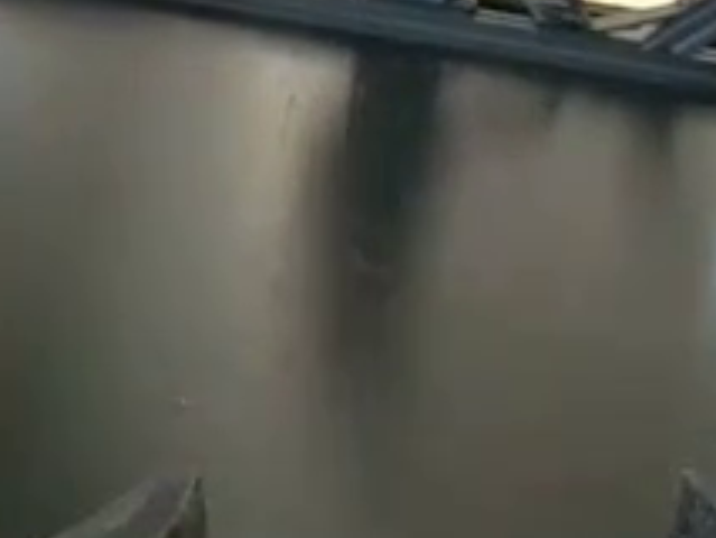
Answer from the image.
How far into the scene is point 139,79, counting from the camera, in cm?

49.6 centimetres

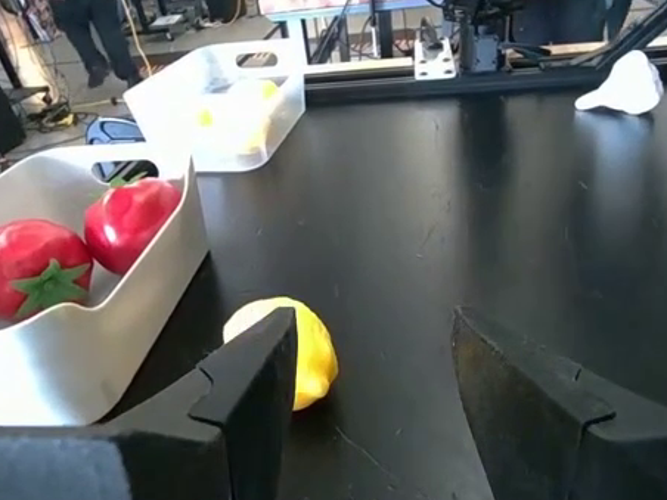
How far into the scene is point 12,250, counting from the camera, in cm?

28.6 centimetres

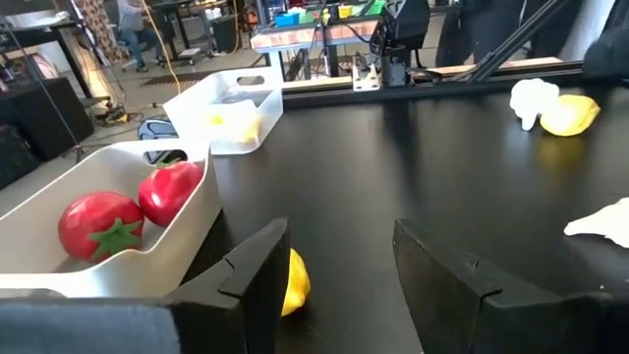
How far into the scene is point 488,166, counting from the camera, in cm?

37.3 centimetres

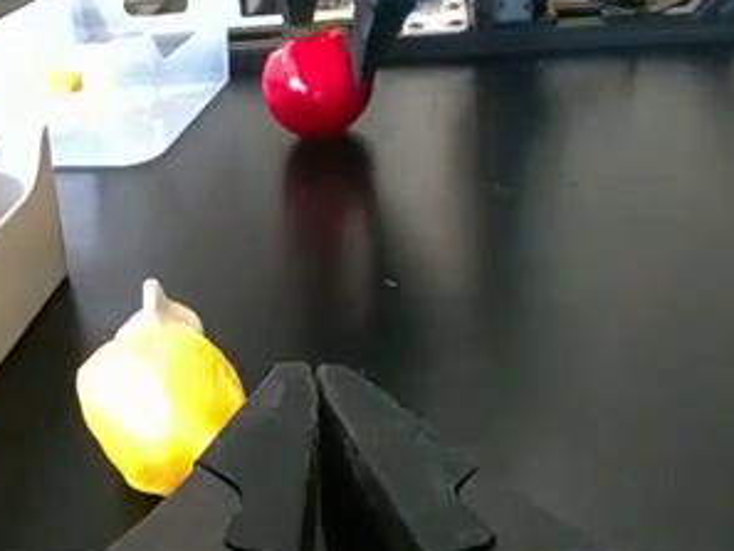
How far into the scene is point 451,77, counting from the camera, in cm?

58.7 centimetres

